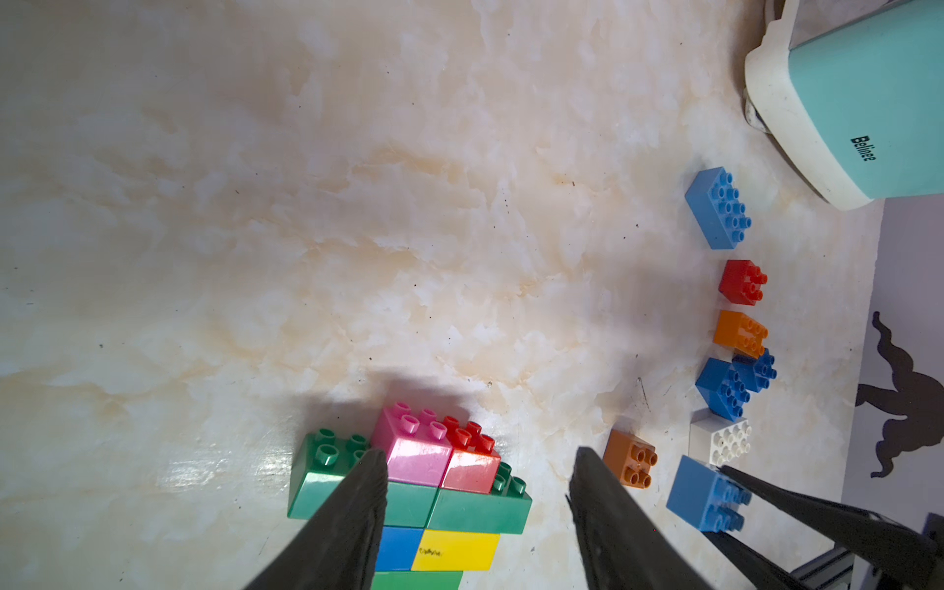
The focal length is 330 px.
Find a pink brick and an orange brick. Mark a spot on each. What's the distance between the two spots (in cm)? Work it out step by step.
Pink brick: at (411, 437), depth ≈ 15.5 cm
Orange brick: at (739, 333), depth ≈ 30.9 cm
Gap across the image ≈ 27.9 cm
Depth gap = 30.9 - 15.5 = 15.4 cm
Distance = sqrt(gap across the image^2 + depth gap^2) = sqrt(27.9^2 + 15.4^2) = 31.9 cm
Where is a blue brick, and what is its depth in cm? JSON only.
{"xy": [706, 496], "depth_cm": 18.9}
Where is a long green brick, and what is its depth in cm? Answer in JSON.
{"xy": [463, 511], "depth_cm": 17.0}
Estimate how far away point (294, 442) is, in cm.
16.1
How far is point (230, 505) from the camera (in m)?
0.15
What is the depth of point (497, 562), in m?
0.22
